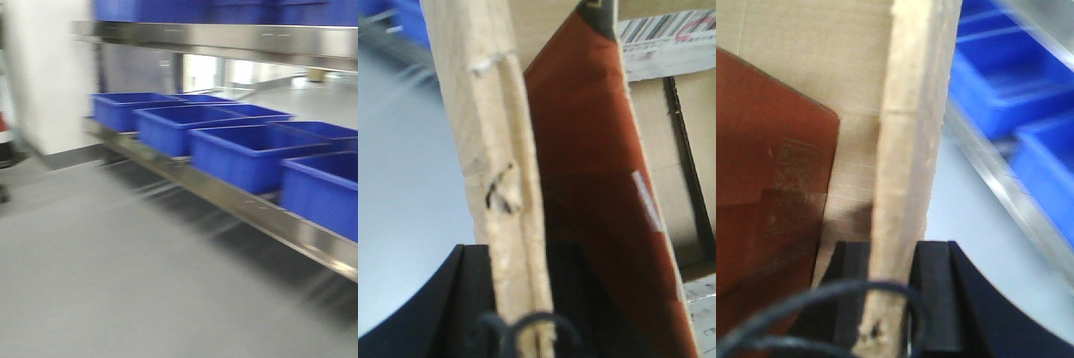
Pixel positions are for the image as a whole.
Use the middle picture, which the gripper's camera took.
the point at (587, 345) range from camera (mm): 68
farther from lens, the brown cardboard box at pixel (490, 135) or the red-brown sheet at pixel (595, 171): red-brown sheet
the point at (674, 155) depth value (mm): 280
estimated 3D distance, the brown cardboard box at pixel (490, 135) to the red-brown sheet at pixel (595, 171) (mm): 66
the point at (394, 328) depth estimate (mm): 67
